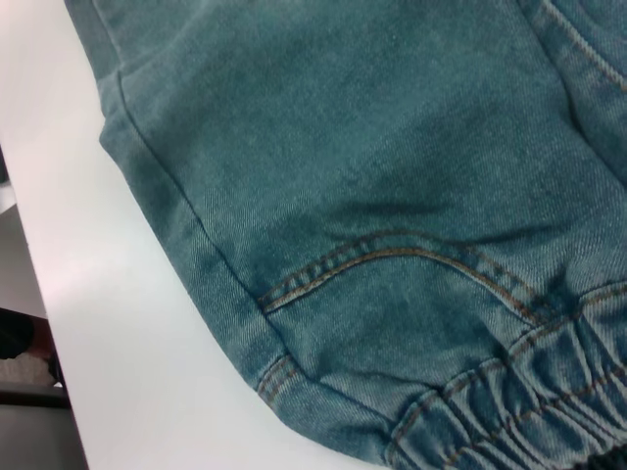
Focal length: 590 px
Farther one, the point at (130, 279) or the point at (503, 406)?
point at (130, 279)
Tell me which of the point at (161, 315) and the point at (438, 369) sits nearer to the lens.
point at (438, 369)
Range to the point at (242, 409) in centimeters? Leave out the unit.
25.0
